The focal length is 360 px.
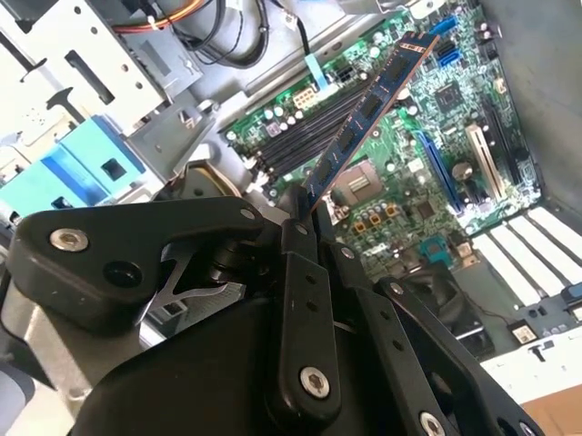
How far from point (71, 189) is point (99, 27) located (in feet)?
0.294

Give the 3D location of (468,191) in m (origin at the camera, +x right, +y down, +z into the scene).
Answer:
(0.185, -0.027, 0.371)

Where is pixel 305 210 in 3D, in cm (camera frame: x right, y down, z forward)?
(0.6, -0.3, 13.8)

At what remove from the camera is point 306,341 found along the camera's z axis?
0.071 metres

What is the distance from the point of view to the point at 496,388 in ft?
0.284

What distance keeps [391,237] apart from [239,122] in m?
0.206

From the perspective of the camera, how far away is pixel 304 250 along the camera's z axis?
108 mm

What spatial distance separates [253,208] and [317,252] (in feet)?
0.087

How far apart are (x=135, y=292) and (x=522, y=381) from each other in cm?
66.5

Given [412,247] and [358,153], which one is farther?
[412,247]

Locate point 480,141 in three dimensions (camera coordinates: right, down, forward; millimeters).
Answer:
(177, -71, 332)

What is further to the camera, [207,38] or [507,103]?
[507,103]

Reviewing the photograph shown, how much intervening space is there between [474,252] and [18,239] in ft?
1.328

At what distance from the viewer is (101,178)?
20.2 centimetres

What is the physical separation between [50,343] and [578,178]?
0.375m

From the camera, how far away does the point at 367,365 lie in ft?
0.256

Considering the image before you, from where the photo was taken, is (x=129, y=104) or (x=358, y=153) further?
(x=358, y=153)

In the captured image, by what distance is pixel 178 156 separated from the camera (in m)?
0.246

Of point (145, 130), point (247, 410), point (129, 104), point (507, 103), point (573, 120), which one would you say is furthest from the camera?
point (507, 103)

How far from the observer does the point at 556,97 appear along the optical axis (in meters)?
0.268

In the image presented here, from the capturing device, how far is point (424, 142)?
0.339m

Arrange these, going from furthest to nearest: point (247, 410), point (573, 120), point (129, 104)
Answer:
1. point (573, 120)
2. point (129, 104)
3. point (247, 410)

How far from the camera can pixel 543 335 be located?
0.271 metres
